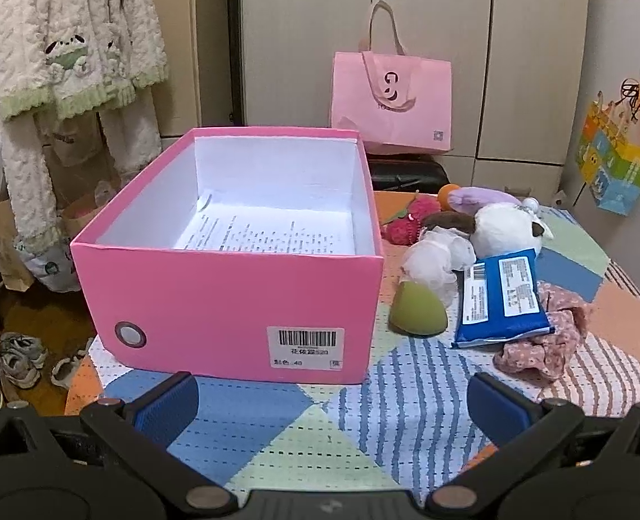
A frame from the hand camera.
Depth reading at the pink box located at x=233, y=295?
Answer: 9.8 inches
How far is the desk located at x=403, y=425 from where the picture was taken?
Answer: 10.6 inches
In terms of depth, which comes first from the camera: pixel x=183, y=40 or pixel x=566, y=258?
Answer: Pixel x=566, y=258
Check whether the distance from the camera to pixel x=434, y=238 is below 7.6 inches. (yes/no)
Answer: No
